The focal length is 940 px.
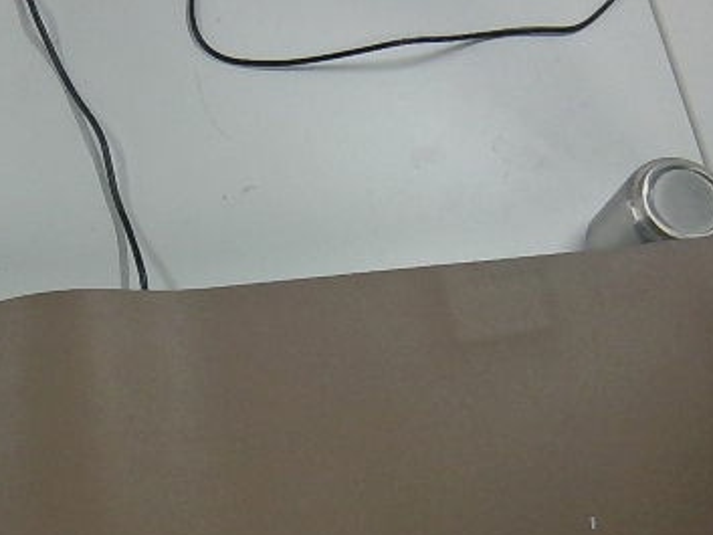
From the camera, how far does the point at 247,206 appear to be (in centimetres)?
50.3

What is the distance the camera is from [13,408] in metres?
0.330

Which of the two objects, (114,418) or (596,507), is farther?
(596,507)

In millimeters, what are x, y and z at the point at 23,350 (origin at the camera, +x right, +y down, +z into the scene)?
(-124, 30, 338)

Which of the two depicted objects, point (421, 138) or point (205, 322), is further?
point (421, 138)

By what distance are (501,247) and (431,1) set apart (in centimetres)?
16.4

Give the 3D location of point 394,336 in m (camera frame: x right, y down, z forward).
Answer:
(0.015, 0.027, 0.371)

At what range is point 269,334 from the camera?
0.361m

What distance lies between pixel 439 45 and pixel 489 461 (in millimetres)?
294

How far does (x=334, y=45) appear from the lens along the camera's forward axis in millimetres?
557

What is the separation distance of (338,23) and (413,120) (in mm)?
75

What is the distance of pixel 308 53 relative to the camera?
55.2cm

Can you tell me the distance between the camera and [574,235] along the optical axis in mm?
532

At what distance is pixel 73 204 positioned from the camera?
48.5cm

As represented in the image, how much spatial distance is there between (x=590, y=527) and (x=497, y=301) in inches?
3.72

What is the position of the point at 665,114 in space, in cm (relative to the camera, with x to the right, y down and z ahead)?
(17.9, -8.8, 57.8)

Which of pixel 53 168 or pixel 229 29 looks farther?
pixel 229 29

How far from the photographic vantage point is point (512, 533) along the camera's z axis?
0.347 meters

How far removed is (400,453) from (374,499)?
21 millimetres

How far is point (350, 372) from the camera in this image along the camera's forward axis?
36.1cm

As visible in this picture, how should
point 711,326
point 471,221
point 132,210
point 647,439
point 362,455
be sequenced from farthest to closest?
point 471,221 > point 132,210 > point 711,326 > point 647,439 > point 362,455

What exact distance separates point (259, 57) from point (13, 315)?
0.839 feet

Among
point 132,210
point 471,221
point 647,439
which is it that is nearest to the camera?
point 647,439
